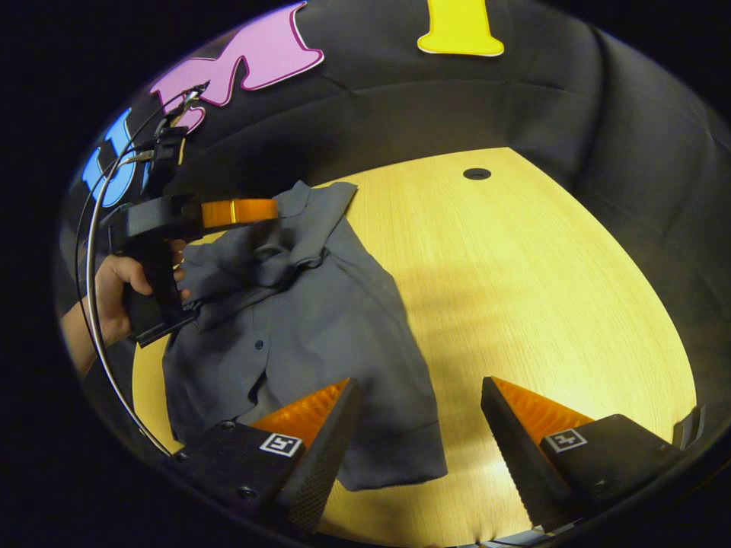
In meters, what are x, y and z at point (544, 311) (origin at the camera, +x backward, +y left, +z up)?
(-0.196, -0.180, -0.044)

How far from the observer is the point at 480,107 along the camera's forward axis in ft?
1.121

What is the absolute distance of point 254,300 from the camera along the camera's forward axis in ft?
1.133

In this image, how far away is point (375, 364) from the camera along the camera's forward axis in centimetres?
22.1

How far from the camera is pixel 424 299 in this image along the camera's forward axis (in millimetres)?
259

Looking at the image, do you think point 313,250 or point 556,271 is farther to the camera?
point 313,250

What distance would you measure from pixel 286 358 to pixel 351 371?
0.278 feet

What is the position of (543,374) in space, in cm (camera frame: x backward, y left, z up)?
(-15.9, -15.5, -10.4)

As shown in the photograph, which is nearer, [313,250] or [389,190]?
[313,250]

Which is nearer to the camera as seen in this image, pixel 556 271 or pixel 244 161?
pixel 556 271

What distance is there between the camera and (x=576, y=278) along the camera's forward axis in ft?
0.659

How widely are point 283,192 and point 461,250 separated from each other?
0.473 metres

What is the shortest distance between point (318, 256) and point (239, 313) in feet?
0.542

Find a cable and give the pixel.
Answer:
(92, 304)

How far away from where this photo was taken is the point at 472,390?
17.8cm

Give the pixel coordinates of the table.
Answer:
[534,290]

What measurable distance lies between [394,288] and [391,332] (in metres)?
0.060

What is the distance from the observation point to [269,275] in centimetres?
32.8

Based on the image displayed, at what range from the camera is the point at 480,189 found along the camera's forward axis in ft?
1.169

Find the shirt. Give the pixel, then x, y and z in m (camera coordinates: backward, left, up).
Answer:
(320, 319), at (-0.284, 0.055, -0.060)
